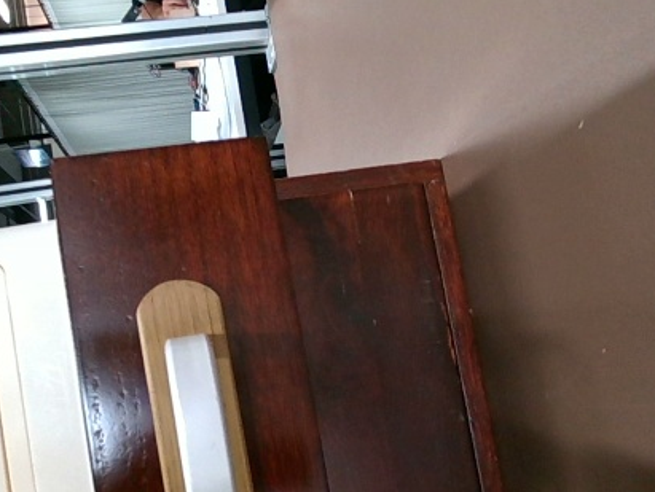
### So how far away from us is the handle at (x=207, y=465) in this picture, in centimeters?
Maybe 16.9 cm.

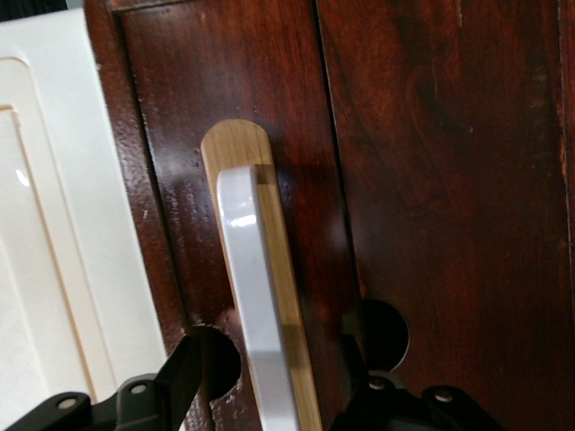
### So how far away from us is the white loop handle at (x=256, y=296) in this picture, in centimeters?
Maybe 12.7 cm.

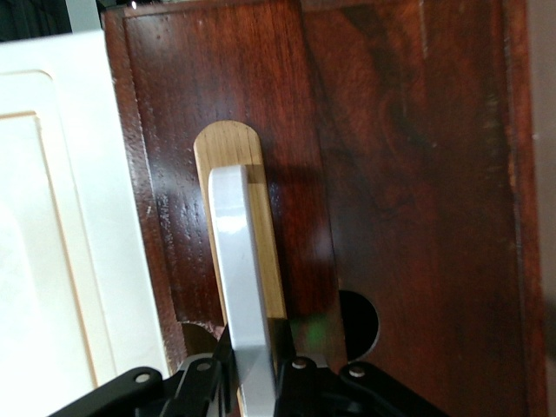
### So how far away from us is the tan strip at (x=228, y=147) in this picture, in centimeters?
Maybe 15.3 cm.

